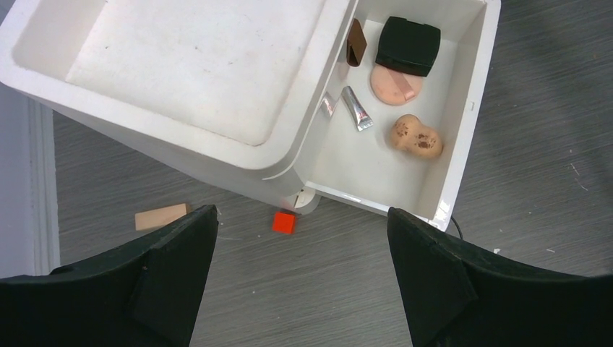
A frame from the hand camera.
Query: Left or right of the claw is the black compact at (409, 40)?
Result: right
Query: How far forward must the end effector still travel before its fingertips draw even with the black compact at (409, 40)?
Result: 25.8 cm
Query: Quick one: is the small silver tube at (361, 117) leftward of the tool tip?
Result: no
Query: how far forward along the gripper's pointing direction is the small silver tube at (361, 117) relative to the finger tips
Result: 19.7 cm
